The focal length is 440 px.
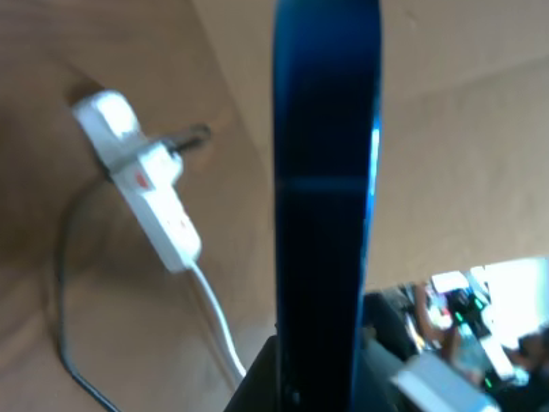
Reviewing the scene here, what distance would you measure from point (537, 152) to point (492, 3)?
0.940ft

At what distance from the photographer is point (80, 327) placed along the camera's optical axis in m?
0.391

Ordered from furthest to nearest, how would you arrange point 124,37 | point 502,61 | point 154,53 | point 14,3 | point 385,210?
point 385,210, point 502,61, point 154,53, point 124,37, point 14,3

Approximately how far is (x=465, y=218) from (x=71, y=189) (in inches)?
29.38

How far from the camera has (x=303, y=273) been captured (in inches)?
2.17

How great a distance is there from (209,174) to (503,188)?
0.570 m

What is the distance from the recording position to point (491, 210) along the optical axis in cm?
86.5

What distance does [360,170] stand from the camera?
4.9cm

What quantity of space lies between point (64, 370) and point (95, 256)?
0.346 feet

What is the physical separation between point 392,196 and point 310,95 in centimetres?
89.1

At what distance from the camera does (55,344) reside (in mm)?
364

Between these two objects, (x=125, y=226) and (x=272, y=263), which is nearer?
(x=125, y=226)

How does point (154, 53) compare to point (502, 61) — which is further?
point (502, 61)

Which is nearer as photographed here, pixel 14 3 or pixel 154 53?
pixel 14 3

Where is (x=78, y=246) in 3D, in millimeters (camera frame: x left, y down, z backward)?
(176, 37, -414)

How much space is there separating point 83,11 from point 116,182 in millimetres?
205

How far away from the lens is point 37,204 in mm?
384

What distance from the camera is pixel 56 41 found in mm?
459

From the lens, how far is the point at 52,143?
1.372ft

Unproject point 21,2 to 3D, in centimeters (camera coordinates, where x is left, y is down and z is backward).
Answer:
(23.5, -19.0, -42.9)

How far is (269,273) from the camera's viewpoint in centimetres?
82.0

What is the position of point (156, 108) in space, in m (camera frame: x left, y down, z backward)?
(0.155, -0.131, -0.604)

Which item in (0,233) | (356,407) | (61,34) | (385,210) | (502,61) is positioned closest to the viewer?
(356,407)
